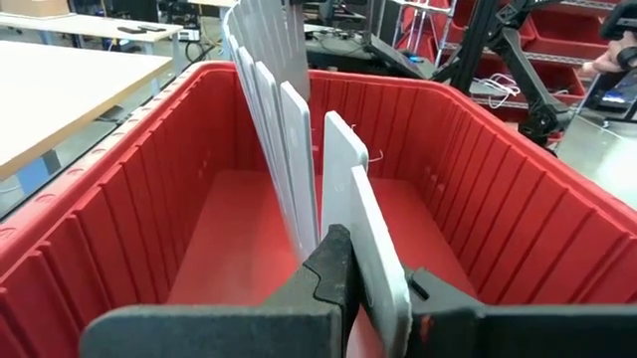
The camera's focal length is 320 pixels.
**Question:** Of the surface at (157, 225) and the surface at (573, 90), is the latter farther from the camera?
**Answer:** yes

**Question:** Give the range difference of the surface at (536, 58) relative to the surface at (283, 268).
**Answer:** The surface at (536, 58) sits 67 in further back.

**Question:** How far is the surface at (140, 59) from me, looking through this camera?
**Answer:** 43 in.

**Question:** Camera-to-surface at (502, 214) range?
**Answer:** Close to 15 in.

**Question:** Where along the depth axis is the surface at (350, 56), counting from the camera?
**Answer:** Its depth is about 44 in.

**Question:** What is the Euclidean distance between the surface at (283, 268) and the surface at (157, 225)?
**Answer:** approx 6 in

